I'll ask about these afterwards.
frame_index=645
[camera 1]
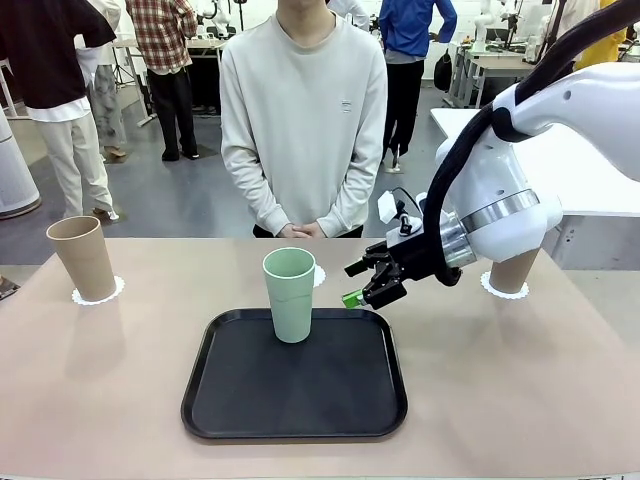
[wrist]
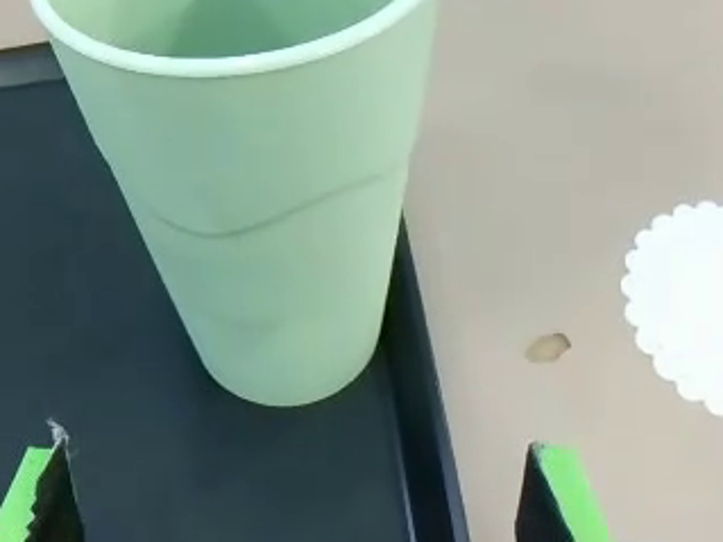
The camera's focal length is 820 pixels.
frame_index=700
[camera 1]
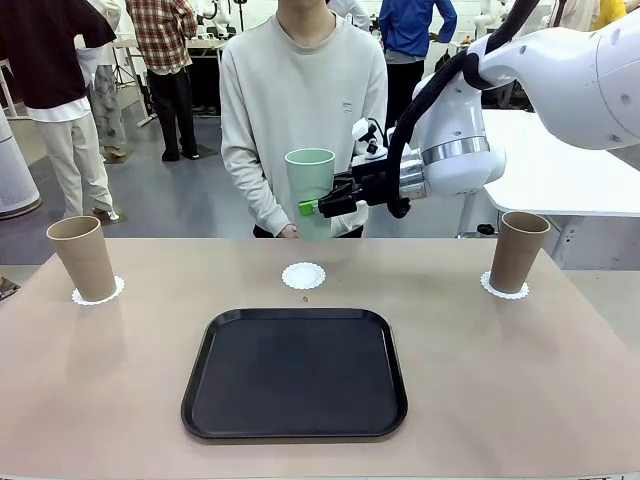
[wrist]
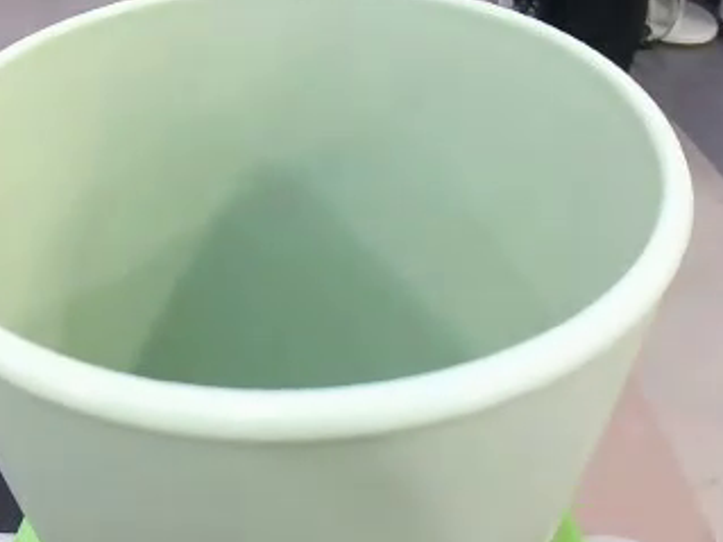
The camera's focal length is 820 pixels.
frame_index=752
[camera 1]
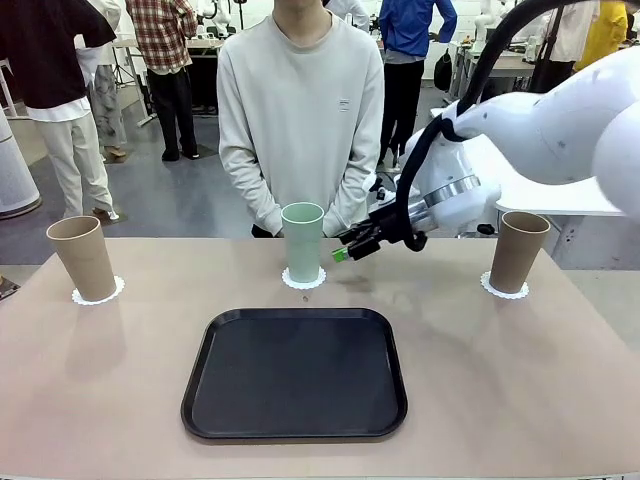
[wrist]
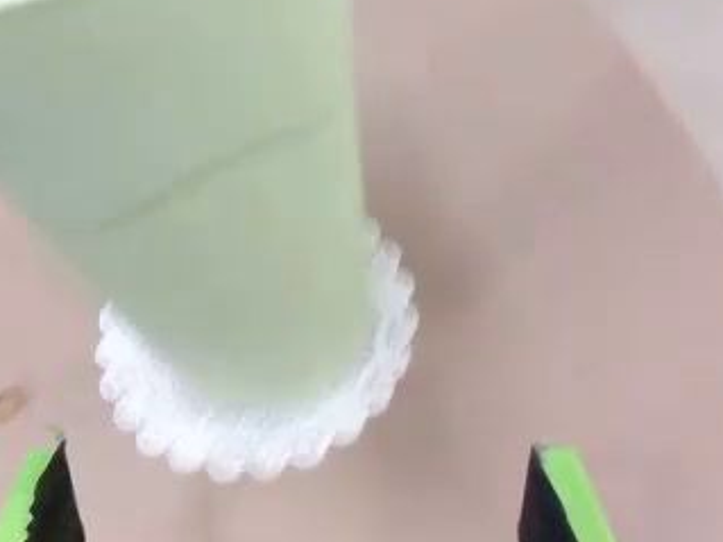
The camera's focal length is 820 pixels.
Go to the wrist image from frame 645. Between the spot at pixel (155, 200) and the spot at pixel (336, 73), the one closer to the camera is the spot at pixel (336, 73).
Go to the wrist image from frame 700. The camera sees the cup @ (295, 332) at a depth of 138 mm.
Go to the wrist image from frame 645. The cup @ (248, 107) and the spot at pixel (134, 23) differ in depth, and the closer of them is the cup @ (248, 107).
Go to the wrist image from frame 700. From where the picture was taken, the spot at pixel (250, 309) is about 135 mm away.
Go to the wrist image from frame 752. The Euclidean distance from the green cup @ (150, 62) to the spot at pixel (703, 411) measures 181 mm.
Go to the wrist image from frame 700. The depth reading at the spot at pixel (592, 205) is 95 mm.
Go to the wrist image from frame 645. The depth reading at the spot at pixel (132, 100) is 141 mm.
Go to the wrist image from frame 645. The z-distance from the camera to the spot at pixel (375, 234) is 203 mm.
